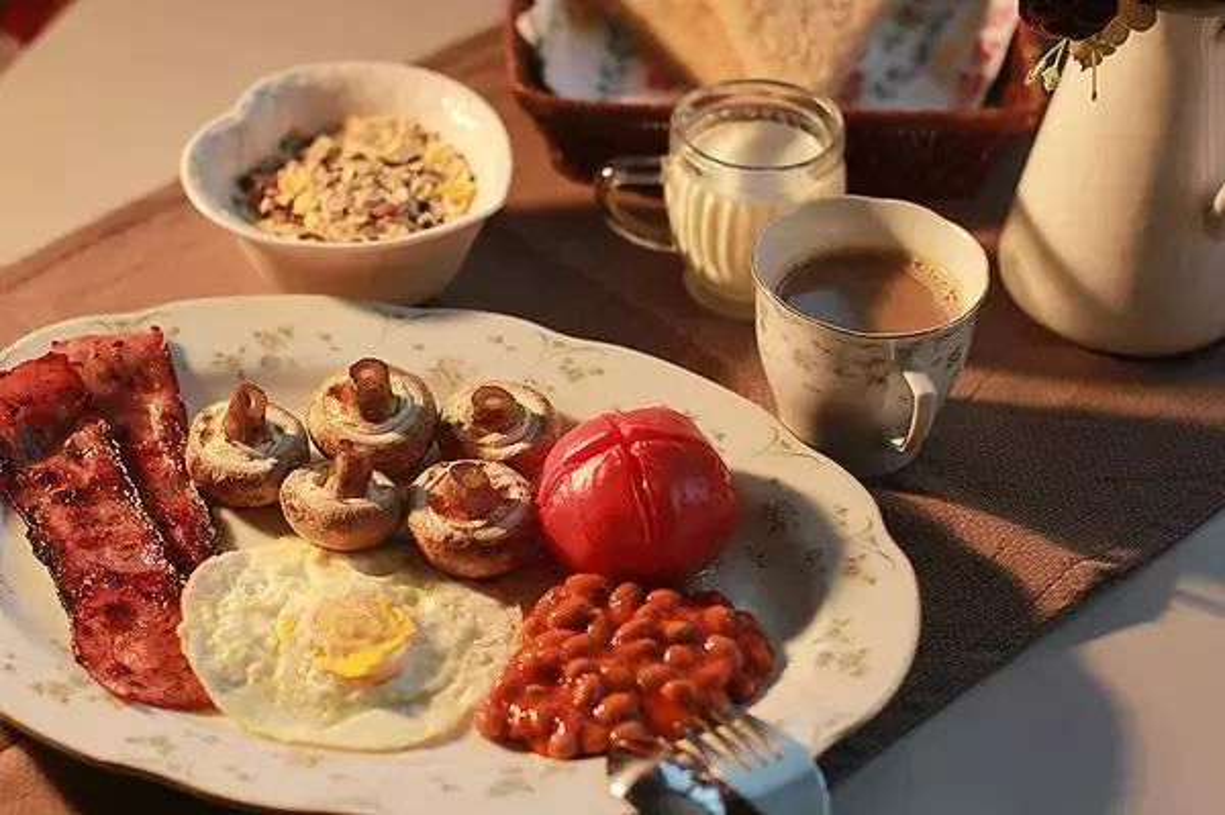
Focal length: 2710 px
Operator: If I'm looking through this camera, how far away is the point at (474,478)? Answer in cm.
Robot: 89.1 centimeters
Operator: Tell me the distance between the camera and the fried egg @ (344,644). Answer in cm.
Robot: 85.1 centimeters
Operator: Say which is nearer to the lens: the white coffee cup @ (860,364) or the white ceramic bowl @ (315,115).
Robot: the white coffee cup
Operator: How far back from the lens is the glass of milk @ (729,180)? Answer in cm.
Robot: 100.6 centimeters
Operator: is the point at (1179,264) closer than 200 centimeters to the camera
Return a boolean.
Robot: true
